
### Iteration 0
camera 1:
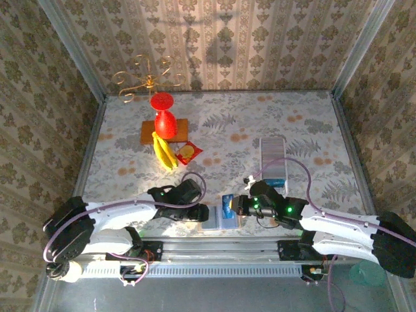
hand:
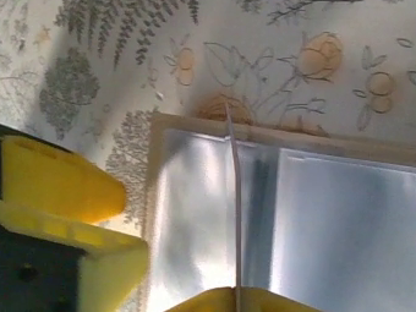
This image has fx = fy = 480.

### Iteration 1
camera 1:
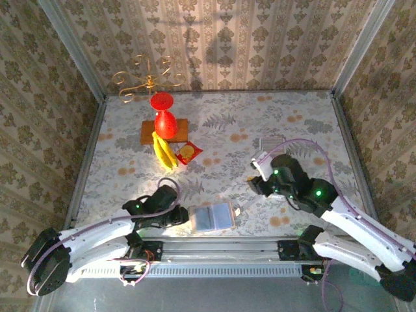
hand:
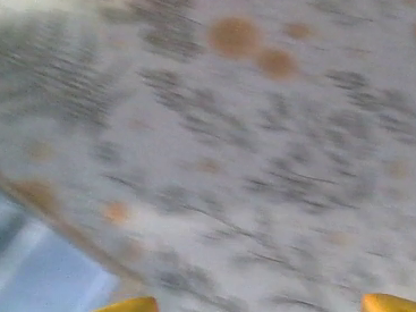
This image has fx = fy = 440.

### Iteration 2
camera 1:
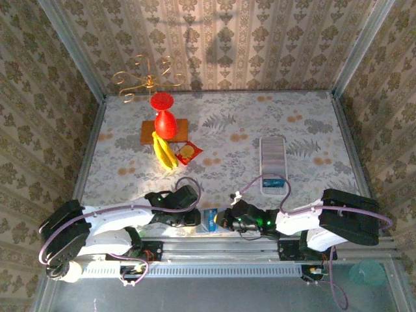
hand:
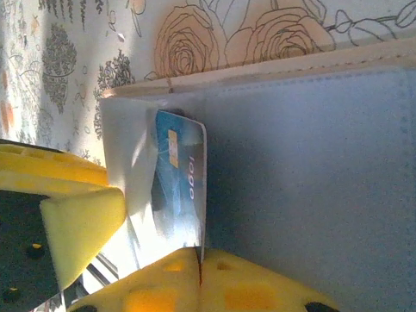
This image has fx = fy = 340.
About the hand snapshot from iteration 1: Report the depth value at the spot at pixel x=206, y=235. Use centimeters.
29.2 cm
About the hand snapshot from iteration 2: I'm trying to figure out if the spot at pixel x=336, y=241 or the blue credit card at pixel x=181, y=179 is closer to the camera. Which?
The spot at pixel x=336, y=241
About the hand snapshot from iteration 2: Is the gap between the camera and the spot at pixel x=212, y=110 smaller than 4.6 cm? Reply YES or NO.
NO
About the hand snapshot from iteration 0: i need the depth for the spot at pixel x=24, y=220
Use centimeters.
16.2 cm
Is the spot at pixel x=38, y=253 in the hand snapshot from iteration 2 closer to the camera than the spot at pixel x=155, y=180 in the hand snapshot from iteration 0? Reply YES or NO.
YES
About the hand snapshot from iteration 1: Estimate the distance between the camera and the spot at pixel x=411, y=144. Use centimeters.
30.8 cm
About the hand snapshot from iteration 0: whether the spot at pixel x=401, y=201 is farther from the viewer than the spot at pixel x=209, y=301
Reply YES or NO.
YES
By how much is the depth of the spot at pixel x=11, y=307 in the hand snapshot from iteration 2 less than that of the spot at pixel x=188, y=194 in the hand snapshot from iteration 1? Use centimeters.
18.7 cm
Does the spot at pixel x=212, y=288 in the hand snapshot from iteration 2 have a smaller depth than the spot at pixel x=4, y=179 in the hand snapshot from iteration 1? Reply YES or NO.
YES
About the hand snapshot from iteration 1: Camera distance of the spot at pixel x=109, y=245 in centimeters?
29.3 cm
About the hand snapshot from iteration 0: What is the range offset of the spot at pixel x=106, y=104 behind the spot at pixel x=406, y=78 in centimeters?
12.5 cm
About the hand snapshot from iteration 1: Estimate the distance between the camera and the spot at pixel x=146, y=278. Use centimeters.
28.4 cm
